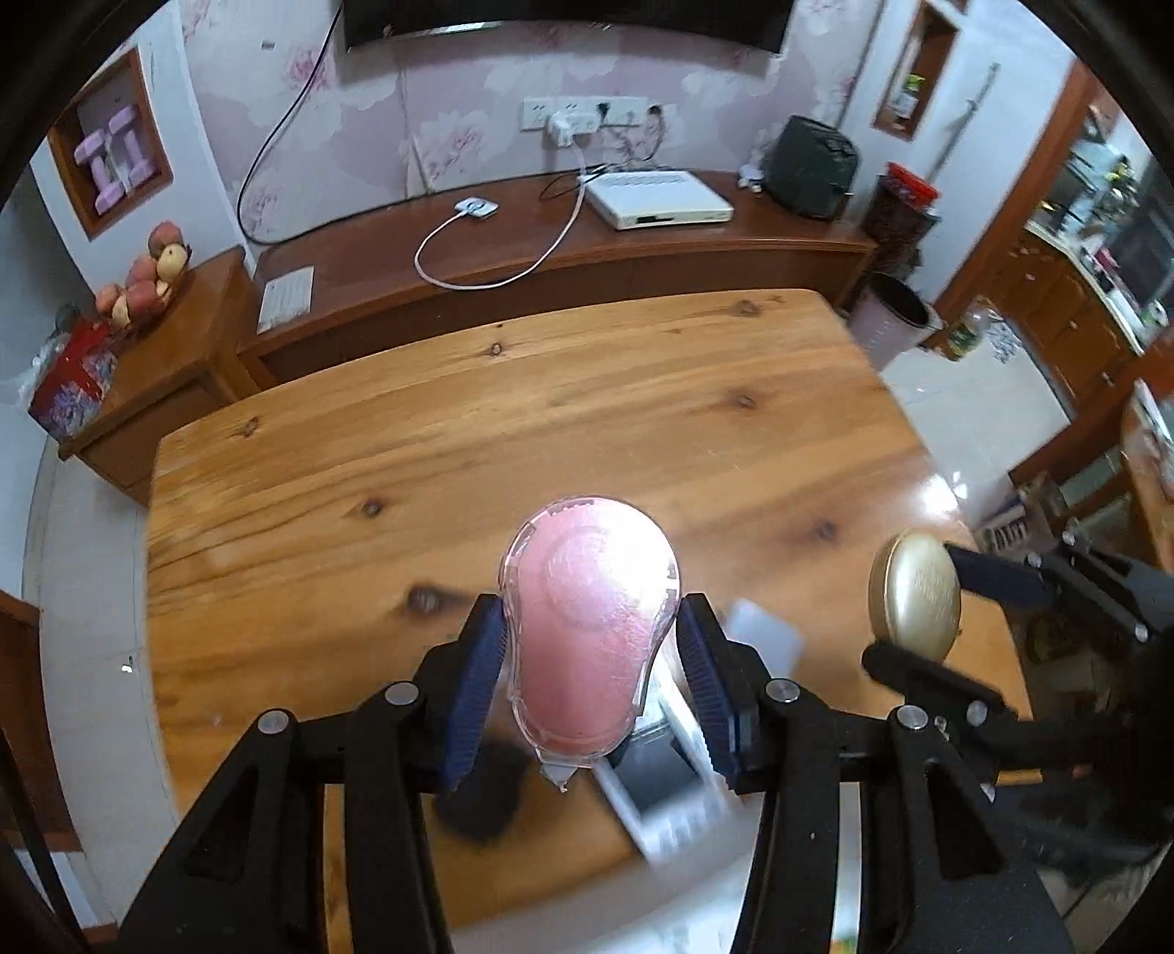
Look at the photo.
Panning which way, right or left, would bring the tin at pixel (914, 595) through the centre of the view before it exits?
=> Right
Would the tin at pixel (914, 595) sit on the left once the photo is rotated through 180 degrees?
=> Yes
